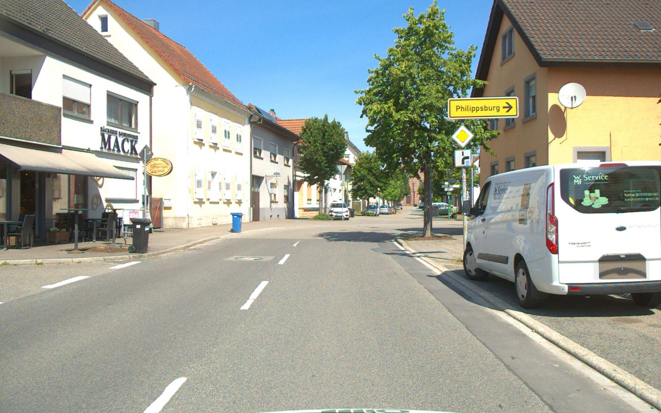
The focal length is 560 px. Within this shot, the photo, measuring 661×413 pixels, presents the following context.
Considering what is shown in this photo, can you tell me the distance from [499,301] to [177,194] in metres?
23.2

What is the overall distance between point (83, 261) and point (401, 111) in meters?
12.7

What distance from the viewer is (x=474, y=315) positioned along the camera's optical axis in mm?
7696

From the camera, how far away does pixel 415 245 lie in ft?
63.2

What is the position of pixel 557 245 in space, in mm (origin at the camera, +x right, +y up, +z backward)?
(2805, -516, -7028)

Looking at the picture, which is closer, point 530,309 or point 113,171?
point 530,309

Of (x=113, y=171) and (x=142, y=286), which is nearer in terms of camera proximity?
(x=142, y=286)

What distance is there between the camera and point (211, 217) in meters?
31.9

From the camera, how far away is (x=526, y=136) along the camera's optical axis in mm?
21866

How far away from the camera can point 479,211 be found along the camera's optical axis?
1078cm

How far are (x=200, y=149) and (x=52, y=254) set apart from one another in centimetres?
1651

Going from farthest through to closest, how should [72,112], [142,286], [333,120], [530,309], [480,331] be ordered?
[333,120] > [72,112] > [142,286] > [530,309] > [480,331]

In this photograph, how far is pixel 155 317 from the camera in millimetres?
7477

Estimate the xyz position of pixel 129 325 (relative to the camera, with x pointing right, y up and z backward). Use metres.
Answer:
(-2.56, -1.44, -6.88)

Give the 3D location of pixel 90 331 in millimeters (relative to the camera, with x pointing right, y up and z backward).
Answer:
(-2870, -1437, -6501)

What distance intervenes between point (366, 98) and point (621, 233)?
1473 centimetres

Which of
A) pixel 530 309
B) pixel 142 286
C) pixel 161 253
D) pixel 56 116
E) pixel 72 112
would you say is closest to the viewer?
pixel 530 309

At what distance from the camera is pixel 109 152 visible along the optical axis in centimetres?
2167

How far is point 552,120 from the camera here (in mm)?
19697

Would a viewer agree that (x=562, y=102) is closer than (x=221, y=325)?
No

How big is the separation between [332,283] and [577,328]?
497cm

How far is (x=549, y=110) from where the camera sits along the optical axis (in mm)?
19702

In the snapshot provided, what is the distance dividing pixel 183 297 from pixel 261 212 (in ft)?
108
